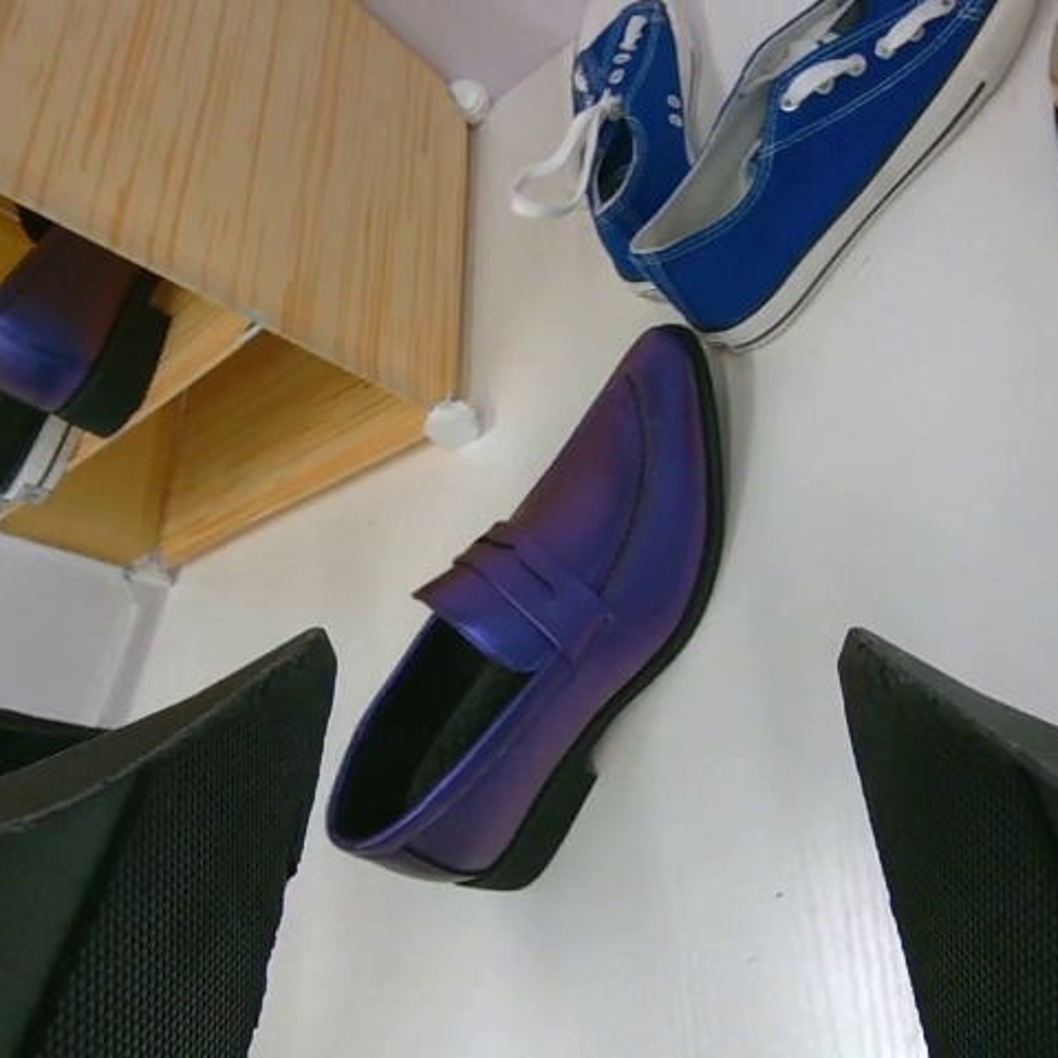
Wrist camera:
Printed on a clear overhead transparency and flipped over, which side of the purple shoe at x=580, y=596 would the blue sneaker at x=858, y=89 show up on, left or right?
left

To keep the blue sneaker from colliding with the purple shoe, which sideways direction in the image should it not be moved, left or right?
left

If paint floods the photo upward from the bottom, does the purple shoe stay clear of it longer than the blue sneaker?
no

